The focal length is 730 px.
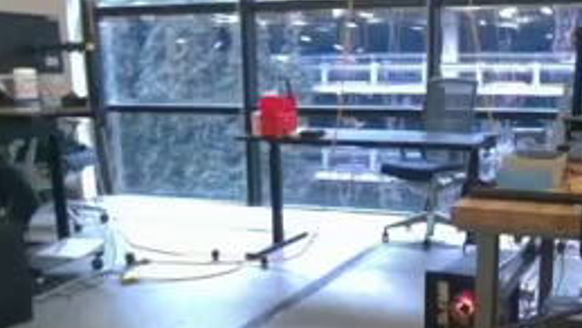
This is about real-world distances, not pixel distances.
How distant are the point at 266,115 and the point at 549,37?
1784mm

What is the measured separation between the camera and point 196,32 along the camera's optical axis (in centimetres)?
557.8

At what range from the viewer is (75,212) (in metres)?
5.629

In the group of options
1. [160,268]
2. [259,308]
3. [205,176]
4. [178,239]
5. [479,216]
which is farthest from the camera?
[205,176]

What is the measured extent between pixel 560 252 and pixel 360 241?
2.012 m

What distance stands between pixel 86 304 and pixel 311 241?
62.63 inches

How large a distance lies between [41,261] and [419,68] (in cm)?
261.5

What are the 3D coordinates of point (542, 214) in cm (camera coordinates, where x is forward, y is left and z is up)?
(178.3, -63.8, -12.6)

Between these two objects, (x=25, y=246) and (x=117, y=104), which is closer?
(x=25, y=246)

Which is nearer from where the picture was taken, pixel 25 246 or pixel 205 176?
pixel 25 246

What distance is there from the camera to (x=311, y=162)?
5304mm

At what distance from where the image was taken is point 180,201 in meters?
5.870

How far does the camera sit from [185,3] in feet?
18.330

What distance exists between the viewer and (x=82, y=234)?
16.829 feet

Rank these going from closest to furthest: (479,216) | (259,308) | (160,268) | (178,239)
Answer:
(479,216)
(259,308)
(160,268)
(178,239)

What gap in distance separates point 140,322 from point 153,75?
2.608 meters

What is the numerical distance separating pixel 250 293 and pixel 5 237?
1.225 meters

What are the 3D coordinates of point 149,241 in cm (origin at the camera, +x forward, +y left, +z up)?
(502.0, 93.0, -53.1)

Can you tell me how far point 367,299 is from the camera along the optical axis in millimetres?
3790

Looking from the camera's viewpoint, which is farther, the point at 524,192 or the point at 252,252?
the point at 252,252

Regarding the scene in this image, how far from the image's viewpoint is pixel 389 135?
4.445 m

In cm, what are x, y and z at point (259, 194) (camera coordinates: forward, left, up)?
(547.8, 21.7, -23.5)

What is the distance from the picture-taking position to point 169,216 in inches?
218.40
